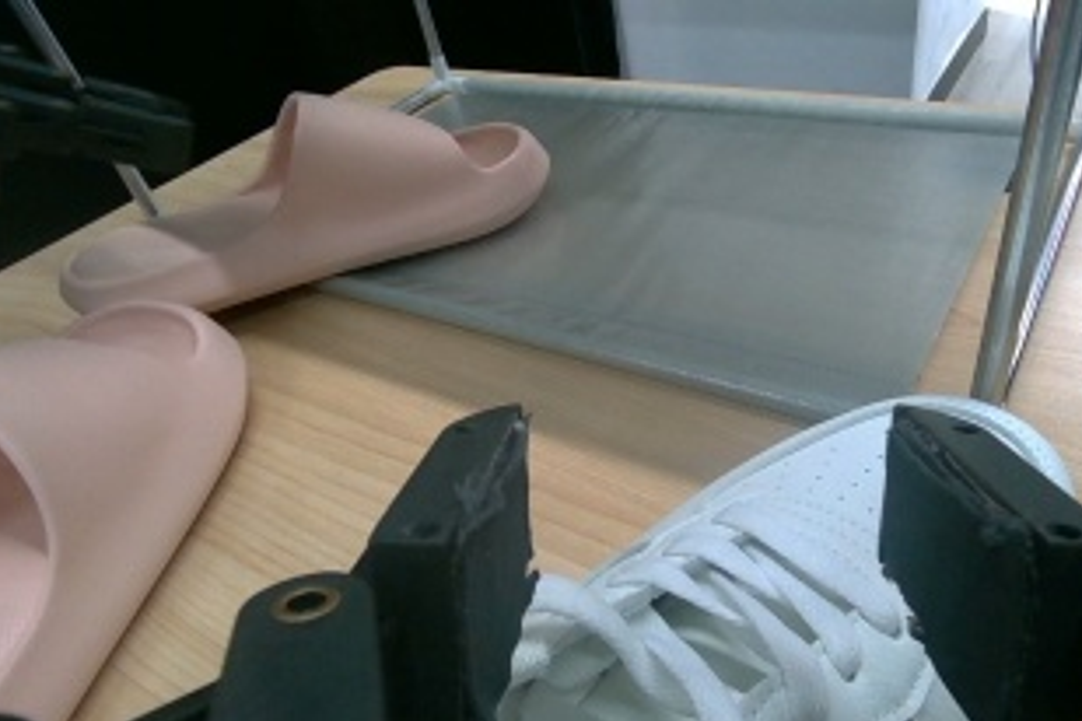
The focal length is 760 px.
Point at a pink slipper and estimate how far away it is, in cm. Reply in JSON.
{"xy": [379, 187], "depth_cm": 38.7}
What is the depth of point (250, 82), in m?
1.122
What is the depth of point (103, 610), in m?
0.249
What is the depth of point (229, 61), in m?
1.090
